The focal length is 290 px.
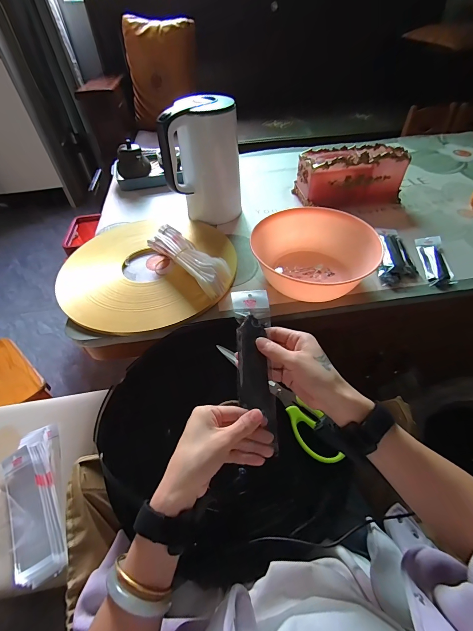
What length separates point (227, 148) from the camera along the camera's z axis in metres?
0.671

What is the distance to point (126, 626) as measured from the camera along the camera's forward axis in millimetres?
242

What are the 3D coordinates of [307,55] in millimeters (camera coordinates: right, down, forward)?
(393, -1439, 1613)

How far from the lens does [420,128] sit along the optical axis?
1.594 metres

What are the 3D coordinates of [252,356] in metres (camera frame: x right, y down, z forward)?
(0.020, 0.050, 0.361)

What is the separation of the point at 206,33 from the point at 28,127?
118.7 centimetres

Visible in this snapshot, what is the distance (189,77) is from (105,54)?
0.612 metres

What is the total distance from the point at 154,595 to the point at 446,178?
1146 millimetres

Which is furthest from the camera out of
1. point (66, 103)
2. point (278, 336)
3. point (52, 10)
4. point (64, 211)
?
point (64, 211)

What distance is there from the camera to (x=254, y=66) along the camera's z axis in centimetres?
176.7

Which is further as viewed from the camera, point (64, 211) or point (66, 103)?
point (64, 211)

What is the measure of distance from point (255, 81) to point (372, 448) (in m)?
2.179

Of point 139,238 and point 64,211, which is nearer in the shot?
point 139,238

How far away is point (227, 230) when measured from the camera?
0.760 metres

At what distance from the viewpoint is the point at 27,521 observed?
1.611 feet

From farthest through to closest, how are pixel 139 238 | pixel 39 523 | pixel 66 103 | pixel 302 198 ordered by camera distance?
pixel 66 103 > pixel 302 198 > pixel 139 238 > pixel 39 523

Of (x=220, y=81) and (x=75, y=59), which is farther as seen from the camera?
(x=220, y=81)

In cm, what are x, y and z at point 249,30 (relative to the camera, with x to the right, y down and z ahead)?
(7.7, -164.4, 168.2)

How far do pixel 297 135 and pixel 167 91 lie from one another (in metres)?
0.765

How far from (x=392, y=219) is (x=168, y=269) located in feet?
1.924

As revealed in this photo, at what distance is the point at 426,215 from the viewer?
77.2 centimetres

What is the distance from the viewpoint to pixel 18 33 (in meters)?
1.529

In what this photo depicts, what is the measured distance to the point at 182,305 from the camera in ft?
1.829
